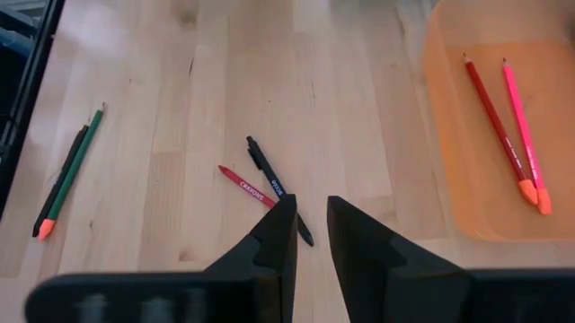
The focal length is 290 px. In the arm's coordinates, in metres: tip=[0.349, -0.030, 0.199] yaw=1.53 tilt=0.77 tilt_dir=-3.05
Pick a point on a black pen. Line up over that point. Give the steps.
Black pen: at (262, 165)
Spot straight below the gripper: (323, 255)
Gap right in the image ≈ -0.065 m
Gap up in the image ≈ 0.098 m
Image right, in the arm's axes = (cos(yaw), sin(yaw)) = (cos(1.53), sin(1.53)) = (0.041, 0.999)
Image up, in the arm's axes = (-sin(yaw), cos(yaw)) = (-0.999, 0.041)
Move = gap right · image right + gap up · image up = -0.065 · (0.041, 0.999) + 0.098 · (-0.999, 0.041) = (-0.101, -0.061) m
Target = tip + move = (0.349, -0.030) + (-0.101, -0.061) = (0.248, -0.091) m
Length of the move = √((-0.101)² + (-0.061)²) = 0.118 m
Already lined up (within 0.02 m)? 0.118 ≥ 0.02, so no
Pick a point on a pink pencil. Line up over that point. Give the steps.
Pink pencil: at (544, 200)
Spot straight below the gripper: (323, 255)
Gap right in the image ≈ 0.219 m
Gap up in the image ≈ 0.050 m
Image right, in the arm's axes = (cos(yaw), sin(yaw)) = (cos(1.53), sin(1.53)) = (0.041, 0.999)
Image up, in the arm's axes = (-sin(yaw), cos(yaw)) = (-0.999, 0.041)
Move = gap right · image right + gap up · image up = 0.219 · (0.041, 0.999) + 0.050 · (-0.999, 0.041) = (-0.041, 0.221) m
Target = tip + move = (0.349, -0.030) + (-0.041, 0.221) = (0.308, 0.191) m
Length of the move = √((-0.041)² + 0.221²) = 0.225 m
Already lined up (within 0.02 m)? 0.225 ≥ 0.02, so no
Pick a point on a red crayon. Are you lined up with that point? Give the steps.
Red crayon: at (228, 173)
Spot straight below the gripper: (323, 255)
Gap right in the image ≈ -0.106 m
Gap up in the image ≈ 0.091 m
Image right, in the arm's axes = (cos(yaw), sin(yaw)) = (cos(1.53), sin(1.53)) = (0.041, 0.999)
Image up, in the arm's axes = (-sin(yaw), cos(yaw)) = (-0.999, 0.041)
Move = gap right · image right + gap up · image up = -0.106 · (0.041, 0.999) + 0.091 · (-0.999, 0.041) = (-0.095, -0.102) m
Target = tip + move = (0.349, -0.030) + (-0.095, -0.102) = (0.254, -0.132) m
Length of the move = √((-0.095)² + (-0.102)²) = 0.139 m
Lined up (within 0.02 m)? 0.139 ≥ 0.02, so no
